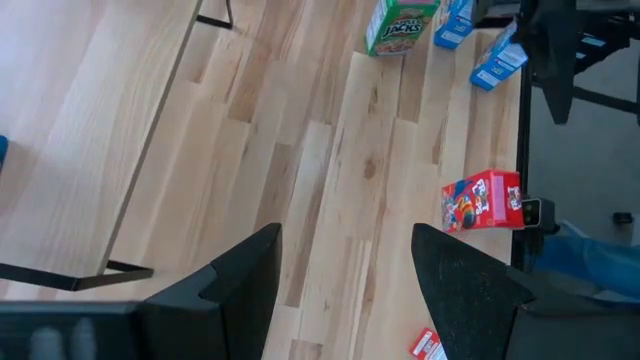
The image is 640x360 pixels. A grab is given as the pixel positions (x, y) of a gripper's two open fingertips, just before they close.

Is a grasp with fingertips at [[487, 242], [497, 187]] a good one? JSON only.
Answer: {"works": false, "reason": "finger_hits_object"}

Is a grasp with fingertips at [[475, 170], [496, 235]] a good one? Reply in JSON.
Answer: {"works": true}

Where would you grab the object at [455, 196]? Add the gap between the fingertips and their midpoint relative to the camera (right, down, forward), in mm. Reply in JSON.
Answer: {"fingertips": [[485, 168], [487, 235]], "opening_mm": 90, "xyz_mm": [217, 25, 424]}

